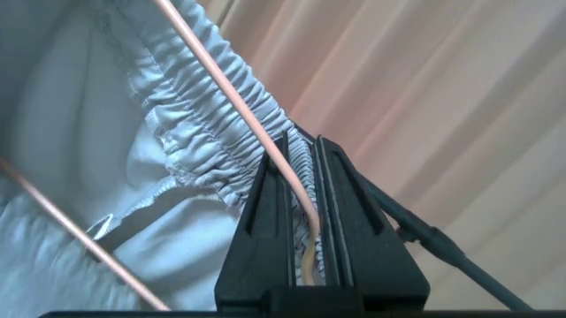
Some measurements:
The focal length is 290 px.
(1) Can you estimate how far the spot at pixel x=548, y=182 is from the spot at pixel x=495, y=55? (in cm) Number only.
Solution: 28.3
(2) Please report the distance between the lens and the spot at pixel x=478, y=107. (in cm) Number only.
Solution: 56.0
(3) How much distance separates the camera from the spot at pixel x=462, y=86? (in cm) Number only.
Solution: 55.8
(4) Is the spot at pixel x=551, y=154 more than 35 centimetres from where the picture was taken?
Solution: yes
